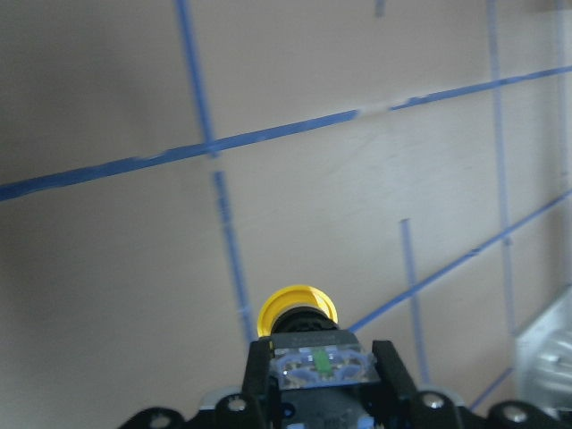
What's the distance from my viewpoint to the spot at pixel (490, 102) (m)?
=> 0.633 m
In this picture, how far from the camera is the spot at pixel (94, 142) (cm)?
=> 31.0 cm
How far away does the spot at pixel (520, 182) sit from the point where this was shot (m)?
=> 0.711 m
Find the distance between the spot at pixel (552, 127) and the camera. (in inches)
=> 30.2 in
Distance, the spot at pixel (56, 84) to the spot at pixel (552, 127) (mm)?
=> 812 mm
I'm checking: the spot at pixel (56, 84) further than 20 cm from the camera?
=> Yes
